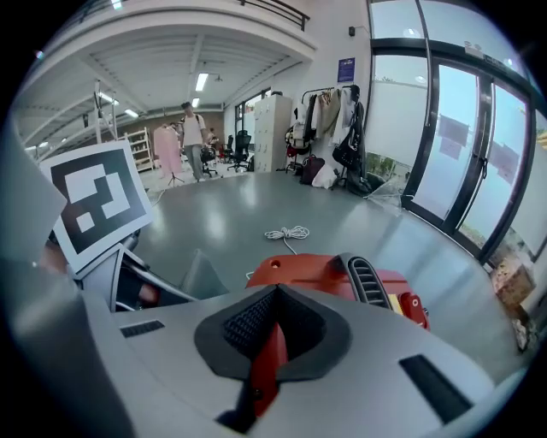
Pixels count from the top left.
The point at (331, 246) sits 0.8 m from the camera.
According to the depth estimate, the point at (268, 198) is 1.3 m from the camera.
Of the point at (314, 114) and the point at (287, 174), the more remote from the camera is the point at (287, 174).
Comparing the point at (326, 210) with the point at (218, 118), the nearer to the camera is the point at (326, 210).
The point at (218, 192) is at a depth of 1.4 m.
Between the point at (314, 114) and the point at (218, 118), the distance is 5.6 m.
